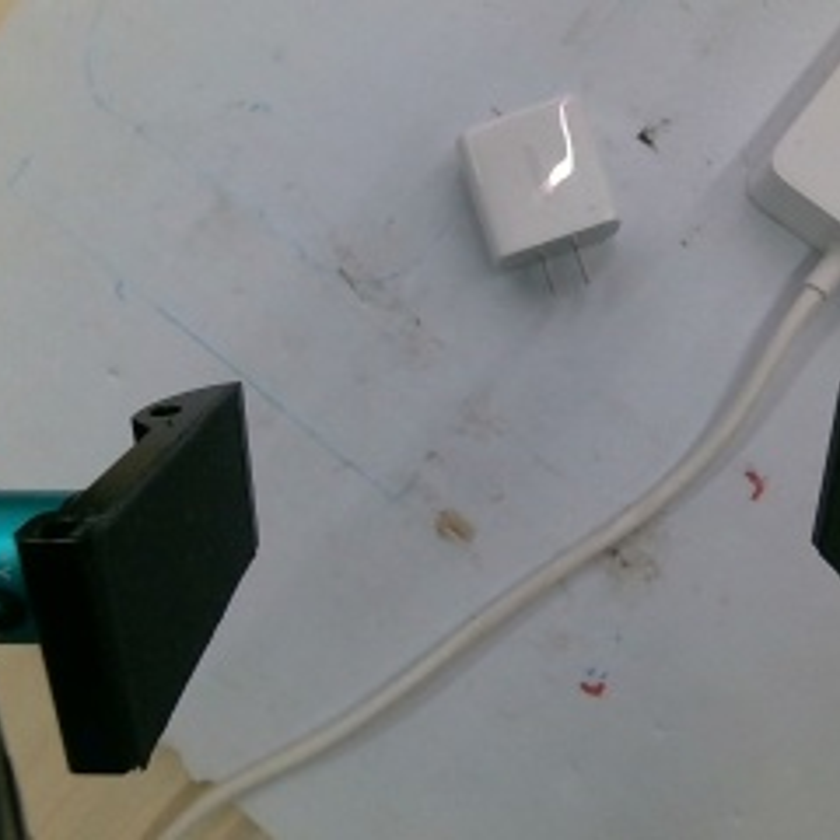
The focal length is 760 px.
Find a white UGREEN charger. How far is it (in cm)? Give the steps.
Position in the image: (533, 169)
Edges: (513, 112), (560, 251)
Span in the image = √((560 − 513)² + (251 − 112)²) = 147 px
Physical span ≈ 5.1 cm
Depth = focal length × physical span ÷ span in the image = 760 × 5.1 ÷ 147 = 26.4 cm
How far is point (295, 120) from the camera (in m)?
0.300
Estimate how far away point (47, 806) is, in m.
0.301
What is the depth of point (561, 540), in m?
0.283
